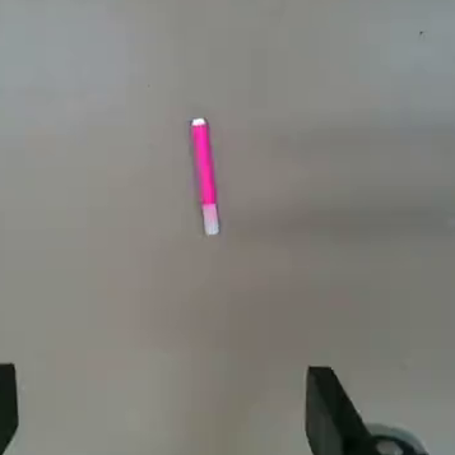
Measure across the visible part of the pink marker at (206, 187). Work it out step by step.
Real span ≈ 13.5 cm
Edge pixels: (199, 118), (212, 235)
Span in the image = sqrt((212 - 199)^2 + (235 - 118)^2) = 118 px
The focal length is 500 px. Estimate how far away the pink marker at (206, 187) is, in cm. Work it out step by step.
Distance from the camera = focal length * real span / span in the image = 500 * 13.5 / 118 = 57.2 cm
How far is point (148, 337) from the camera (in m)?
0.617
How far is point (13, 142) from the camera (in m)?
0.561
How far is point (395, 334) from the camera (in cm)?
61.7
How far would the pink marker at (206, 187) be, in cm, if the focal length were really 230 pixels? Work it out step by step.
Distance from the camera = focal length * real span / span in the image = 230 * 13.5 / 118 = 26.3 cm
